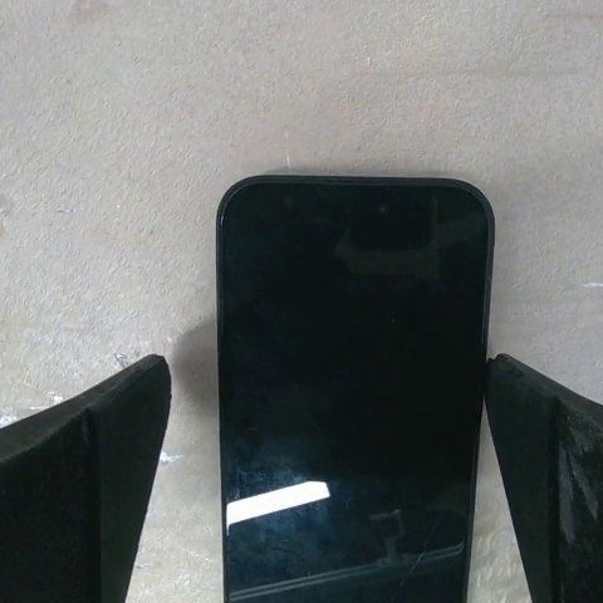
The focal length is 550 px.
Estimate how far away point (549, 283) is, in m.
0.15
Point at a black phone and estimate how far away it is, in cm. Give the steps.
Pixel: (354, 254)
Endpoints: (220, 389), (483, 389)
Apparent span = 483 - 220 = 263 px
True span: about 7.2 cm
Distance from the camera = focal length * true span / apparent span = 550 * 7.2 / 263 = 15.1 cm
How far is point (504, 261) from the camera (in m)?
0.15
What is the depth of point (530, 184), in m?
0.14
